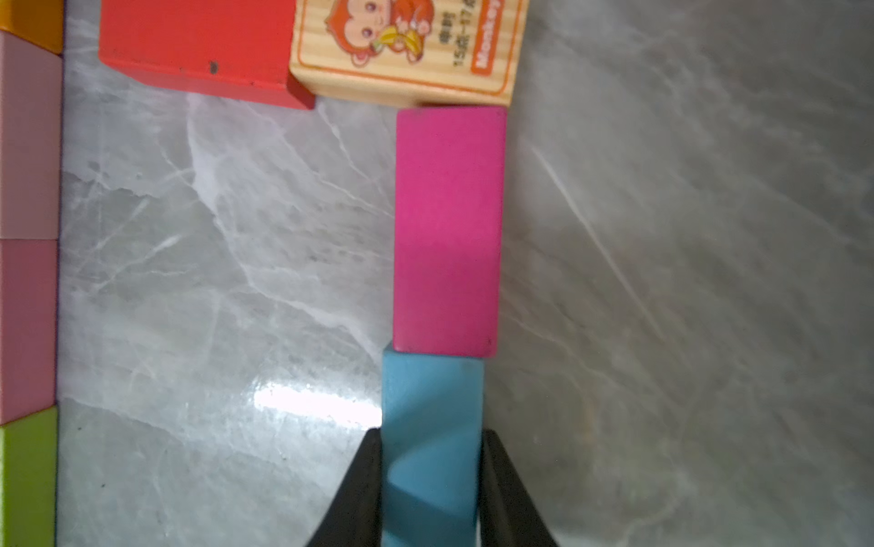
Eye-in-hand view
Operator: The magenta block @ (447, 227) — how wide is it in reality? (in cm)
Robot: 2.8 centimetres
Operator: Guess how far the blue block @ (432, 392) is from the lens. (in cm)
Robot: 8.4 centimetres
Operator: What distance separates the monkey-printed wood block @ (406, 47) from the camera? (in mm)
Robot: 78 millimetres
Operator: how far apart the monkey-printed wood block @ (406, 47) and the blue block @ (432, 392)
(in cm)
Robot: 8.4 centimetres
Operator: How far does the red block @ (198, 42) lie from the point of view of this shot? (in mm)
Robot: 85 millimetres
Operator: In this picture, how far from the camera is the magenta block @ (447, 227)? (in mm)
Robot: 80 millimetres
